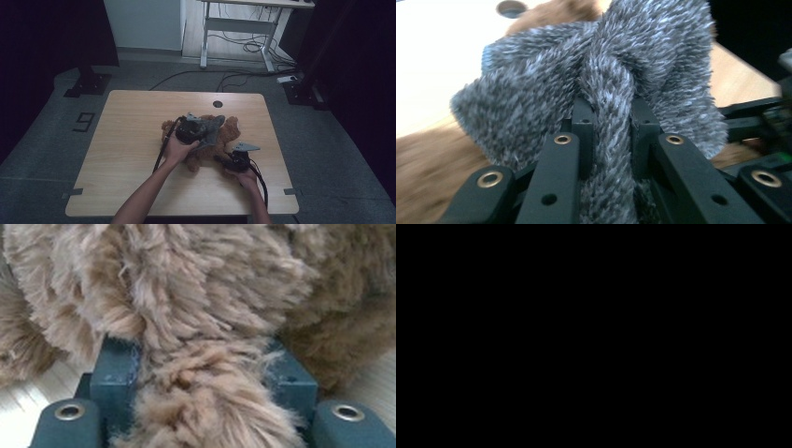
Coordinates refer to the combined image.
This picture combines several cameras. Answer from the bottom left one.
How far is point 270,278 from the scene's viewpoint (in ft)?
0.248

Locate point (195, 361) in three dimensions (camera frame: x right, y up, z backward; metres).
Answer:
(-0.001, -0.005, -0.073)

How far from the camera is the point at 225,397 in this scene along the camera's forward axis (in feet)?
0.229

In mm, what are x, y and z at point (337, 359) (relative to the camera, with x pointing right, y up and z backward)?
(37, -6, -103)

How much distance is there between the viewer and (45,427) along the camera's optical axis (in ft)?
0.211

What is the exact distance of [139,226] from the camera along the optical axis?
70mm

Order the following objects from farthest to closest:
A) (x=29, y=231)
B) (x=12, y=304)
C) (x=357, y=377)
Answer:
1. (x=12, y=304)
2. (x=357, y=377)
3. (x=29, y=231)

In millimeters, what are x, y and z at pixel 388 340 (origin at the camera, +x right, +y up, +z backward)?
(48, -1, -99)

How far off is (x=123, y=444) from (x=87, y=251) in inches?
1.54

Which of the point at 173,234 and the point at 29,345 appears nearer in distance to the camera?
the point at 173,234

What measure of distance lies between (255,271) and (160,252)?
19 millimetres

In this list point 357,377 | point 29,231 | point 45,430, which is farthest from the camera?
point 357,377

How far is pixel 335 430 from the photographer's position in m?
0.069

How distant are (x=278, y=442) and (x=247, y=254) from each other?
0.117 feet

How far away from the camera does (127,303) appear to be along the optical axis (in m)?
0.075

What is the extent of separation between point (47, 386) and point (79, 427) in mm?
98

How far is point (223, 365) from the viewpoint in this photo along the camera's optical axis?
0.074 m

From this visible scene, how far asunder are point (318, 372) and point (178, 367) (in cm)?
5.0

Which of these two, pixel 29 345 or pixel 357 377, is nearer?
pixel 357 377

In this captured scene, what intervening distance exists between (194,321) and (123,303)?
0.050ft

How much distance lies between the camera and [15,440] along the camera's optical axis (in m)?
0.136

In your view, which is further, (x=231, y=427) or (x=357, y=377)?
(x=357, y=377)

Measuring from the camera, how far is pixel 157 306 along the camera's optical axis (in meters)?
0.073
